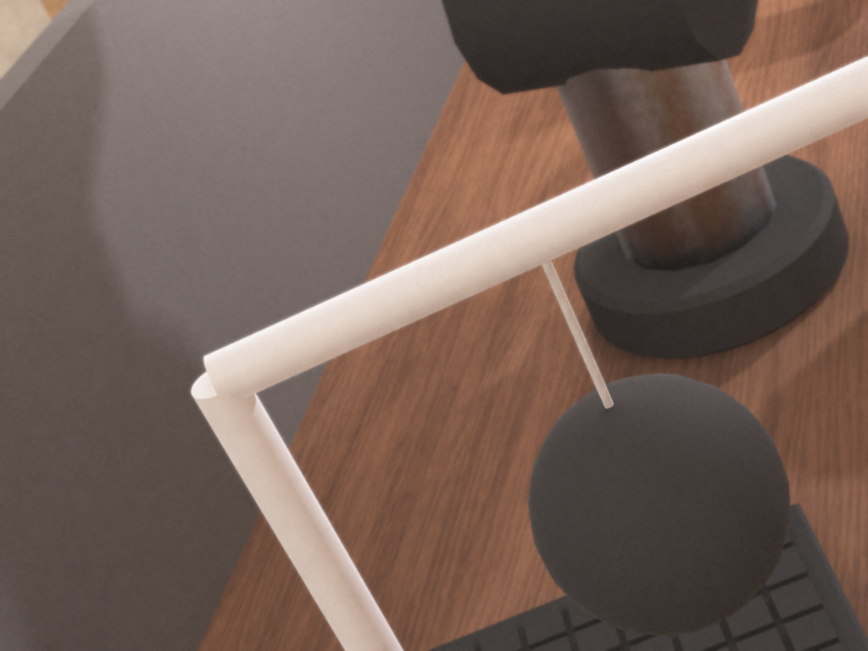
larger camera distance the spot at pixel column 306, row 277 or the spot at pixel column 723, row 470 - the spot at pixel column 306, row 277
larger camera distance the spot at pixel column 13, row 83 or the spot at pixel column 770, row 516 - the spot at pixel column 13, row 83
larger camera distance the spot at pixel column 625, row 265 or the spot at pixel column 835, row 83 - the spot at pixel column 625, row 265
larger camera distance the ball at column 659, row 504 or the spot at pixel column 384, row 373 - the spot at pixel column 384, row 373
